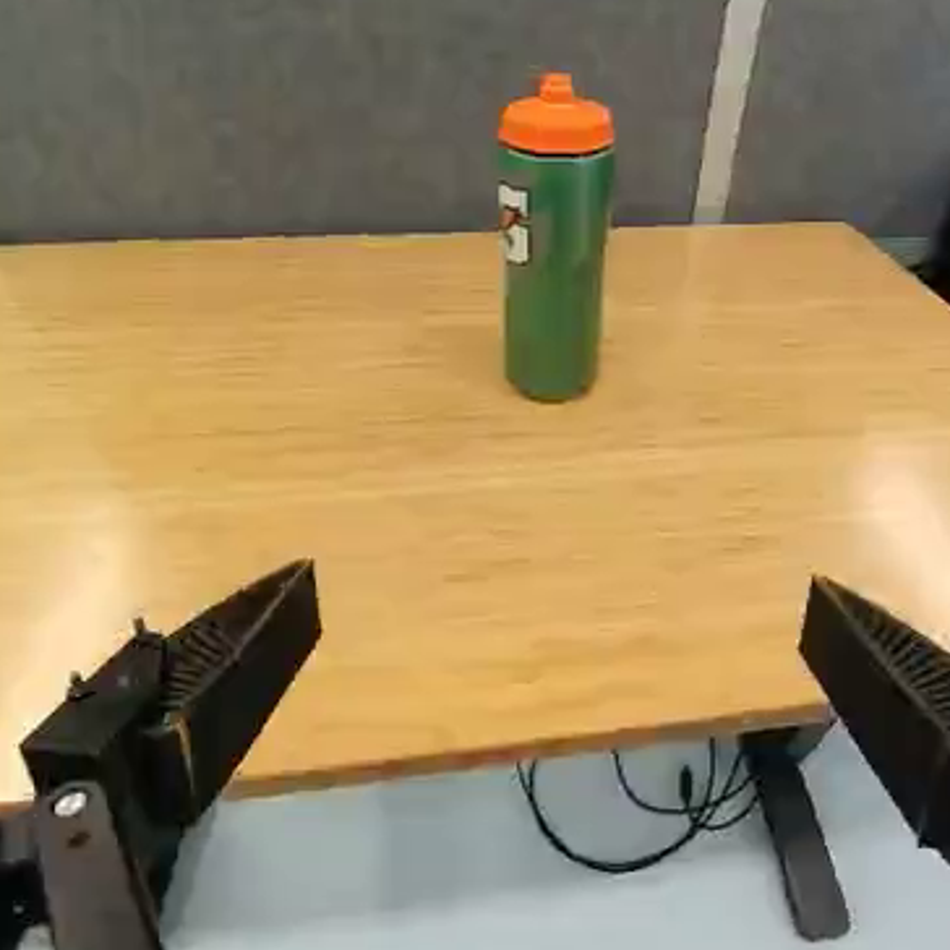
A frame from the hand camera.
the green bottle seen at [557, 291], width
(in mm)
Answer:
71 mm
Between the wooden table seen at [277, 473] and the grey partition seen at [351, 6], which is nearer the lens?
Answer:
The wooden table
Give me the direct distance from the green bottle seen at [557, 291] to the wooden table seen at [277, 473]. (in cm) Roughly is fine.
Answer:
22 cm
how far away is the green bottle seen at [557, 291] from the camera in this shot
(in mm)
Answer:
421 mm
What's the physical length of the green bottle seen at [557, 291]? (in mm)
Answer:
216 mm
